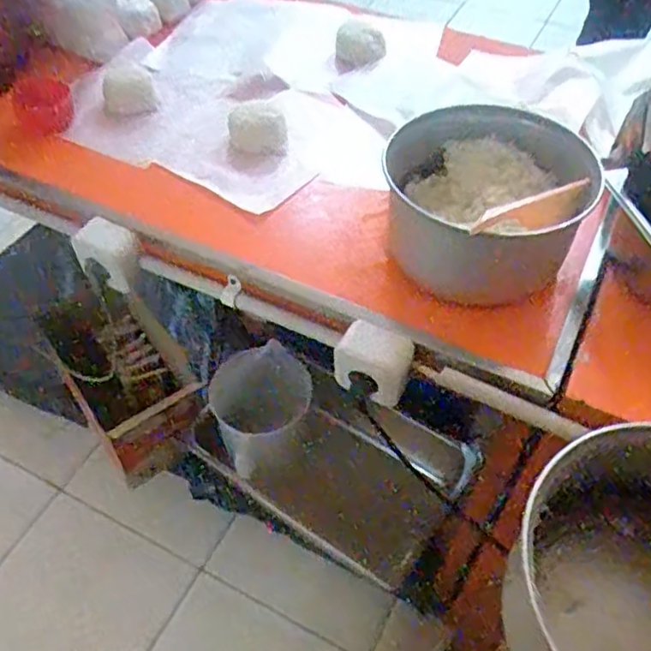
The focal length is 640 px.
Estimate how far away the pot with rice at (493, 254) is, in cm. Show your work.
Opposite edges: (388, 189), (604, 189)
Real size ≈ 25.8 cm
Apparent size = 604 − 388 = 216 px
Distance = focal length × real size / apparent size = 640 × 25.8 / 216 = 76.4 cm
